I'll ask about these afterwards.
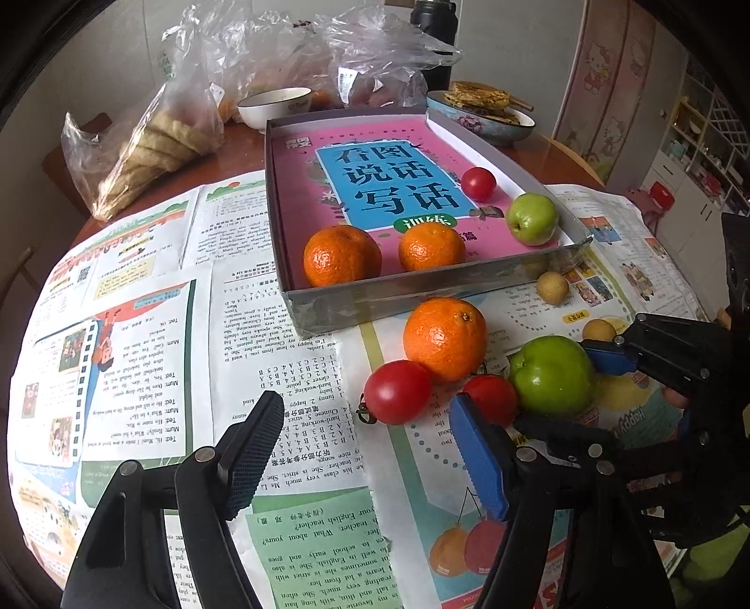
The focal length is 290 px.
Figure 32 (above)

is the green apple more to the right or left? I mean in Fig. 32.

right

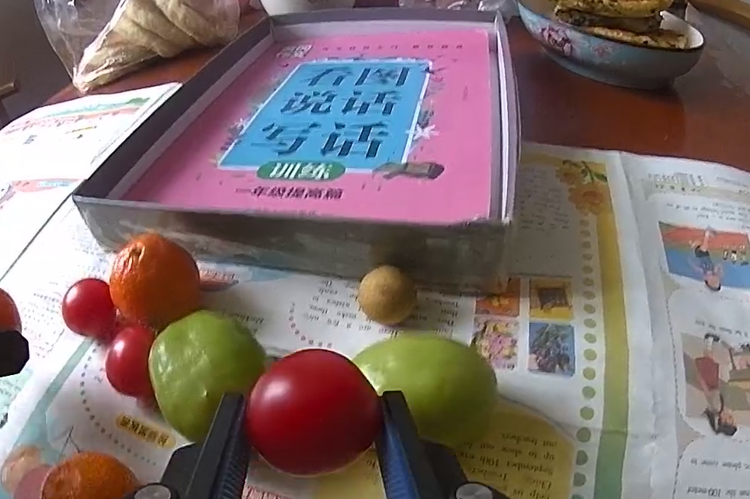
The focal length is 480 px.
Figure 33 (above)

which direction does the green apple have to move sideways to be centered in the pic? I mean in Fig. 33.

right

